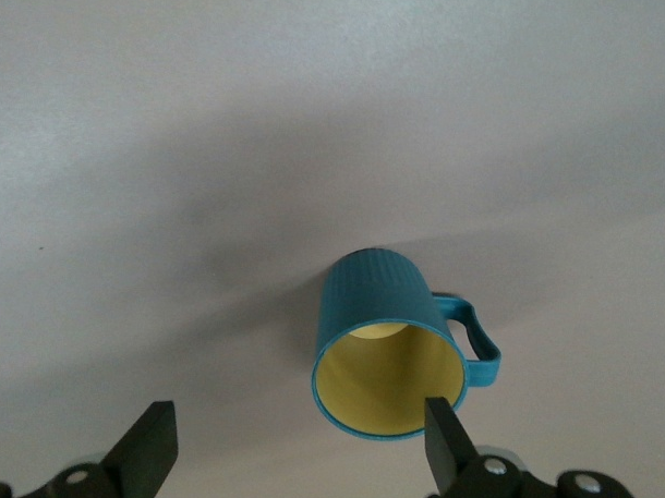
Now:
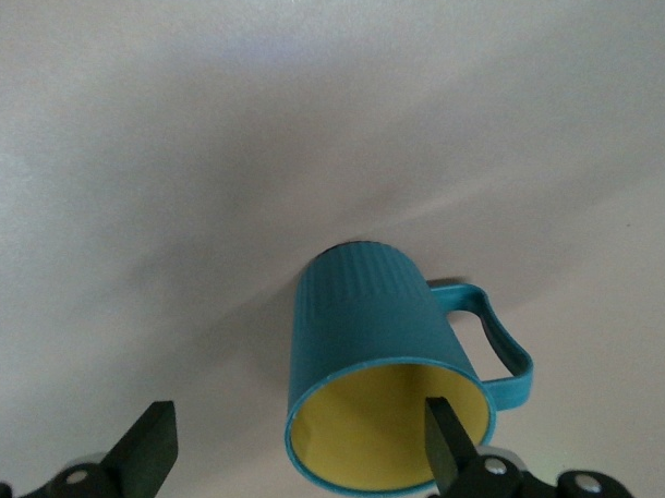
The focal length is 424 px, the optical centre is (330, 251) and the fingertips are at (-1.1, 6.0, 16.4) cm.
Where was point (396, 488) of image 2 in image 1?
[393, 434]
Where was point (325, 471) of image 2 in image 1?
[339, 413]
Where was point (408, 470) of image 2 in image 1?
[404, 421]
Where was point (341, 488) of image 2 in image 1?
[350, 429]
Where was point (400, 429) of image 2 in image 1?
[399, 389]
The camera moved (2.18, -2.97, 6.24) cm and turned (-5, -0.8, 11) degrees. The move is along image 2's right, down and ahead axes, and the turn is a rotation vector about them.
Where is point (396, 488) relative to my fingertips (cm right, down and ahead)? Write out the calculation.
In image 1: (393, 434)
Lens distortion: small
With the camera's turn undone = (393, 434) rotated by (5, 0.8, -11) degrees = (426, 377)
Shift in y = 377 - 488 = -111 px
Pixels from centre = 377 - 251 = 126 px
Depth = (focal length × move down - pixels from centre × move ahead) / shift = (424 × (-2.97) - 126 × 6.24) / (-111) = (-1259.28 - 786.24) / (-111) = -2045.52 / (-111) = 18.4 cm
Right of the camera ≈ 2.9 cm
Down from the camera ≈ 10.4 cm
Offset = (right, down, depth) - fingertips = (2.9, 10.4, 18.4) - (-1.1, 6.0, 16.4) = (4.0, 4.4, 2.0) cm
Between the fingers? no
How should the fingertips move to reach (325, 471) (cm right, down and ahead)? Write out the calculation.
In image 1: (339, 413)
Lens distortion: small
With the camera's turn undone = (339, 413) rotated by (5, 0.8, -11) degrees = (371, 367)
Shift in y = 367 - 471 = -104 px
Pixels from centre = 367 - 251 = 116 px
Depth = (focal length × move down - pixels from centre × move ahead) / shift = (424 × (-2.97) - 116 × 6.24) / (-104) = (-1259.28 - 723.84) / (-104) = -1983.12 / (-104) = 19.1 cm
Right of the camera = (x - centre x) × depth / focal length = (325 - 330) × 19.1 / 424 = -0.2 cm
Down from the camera = (y - centre y) × depth / focal length = (471 - 251) × 19.1 / 424 = 9.9 cm
Offset = (right, down, depth) - fingertips = (-0.2, 9.9, 19.1) - (-1.1, 6.0, 16.4) = (0.9, 3.9, 2.7) cm
Between the fingers? no
